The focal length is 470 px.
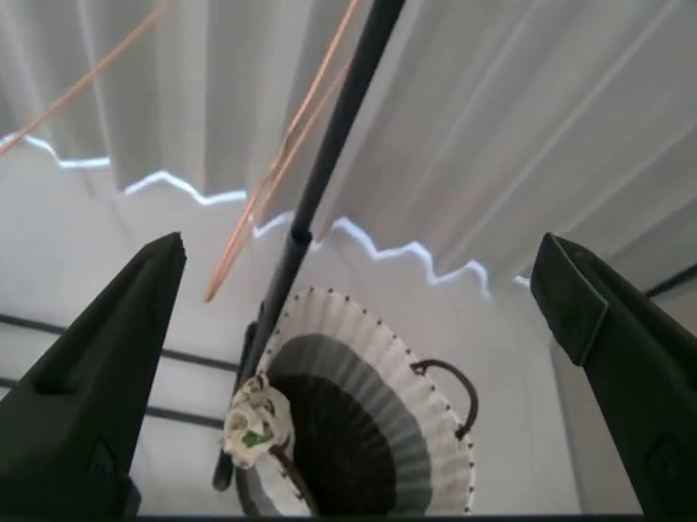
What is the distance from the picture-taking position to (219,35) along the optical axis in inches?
38.04

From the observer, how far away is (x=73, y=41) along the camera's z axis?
1.03 metres

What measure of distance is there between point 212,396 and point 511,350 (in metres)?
0.90

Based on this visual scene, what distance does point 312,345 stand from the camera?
1008mm

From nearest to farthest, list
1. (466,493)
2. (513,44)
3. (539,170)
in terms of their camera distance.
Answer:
(466,493), (513,44), (539,170)

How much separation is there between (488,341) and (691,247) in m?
0.59

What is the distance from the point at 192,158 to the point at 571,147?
3.141ft

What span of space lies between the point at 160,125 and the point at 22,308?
0.57 metres

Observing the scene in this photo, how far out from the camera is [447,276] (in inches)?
60.54

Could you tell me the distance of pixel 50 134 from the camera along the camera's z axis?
1252 mm

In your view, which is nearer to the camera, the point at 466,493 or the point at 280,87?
the point at 466,493

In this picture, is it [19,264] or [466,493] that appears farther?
[19,264]

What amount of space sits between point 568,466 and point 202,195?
131.6 cm

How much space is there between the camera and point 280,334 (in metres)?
0.83

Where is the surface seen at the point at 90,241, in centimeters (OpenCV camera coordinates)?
(-70.2, -5.4, 123.8)

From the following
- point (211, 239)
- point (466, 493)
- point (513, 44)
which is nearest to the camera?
point (466, 493)

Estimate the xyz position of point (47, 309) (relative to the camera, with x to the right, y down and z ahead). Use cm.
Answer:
(-74.7, 12.1, 111.9)

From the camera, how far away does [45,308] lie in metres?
1.12

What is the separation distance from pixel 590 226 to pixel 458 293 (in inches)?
16.78

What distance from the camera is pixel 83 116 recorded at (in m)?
1.21

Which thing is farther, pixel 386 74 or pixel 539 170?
pixel 539 170

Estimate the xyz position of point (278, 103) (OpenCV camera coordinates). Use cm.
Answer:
(-16.4, -36.5, 108.0)

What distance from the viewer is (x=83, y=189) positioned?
130.4 cm
